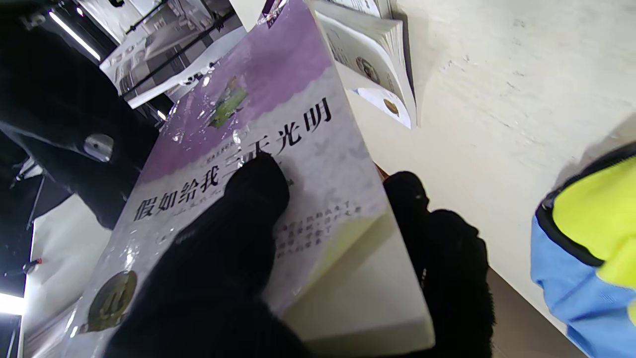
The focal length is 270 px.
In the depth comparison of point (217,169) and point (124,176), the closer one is point (217,169).
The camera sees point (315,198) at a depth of 99 millimetres.
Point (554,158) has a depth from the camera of 200 millimetres.
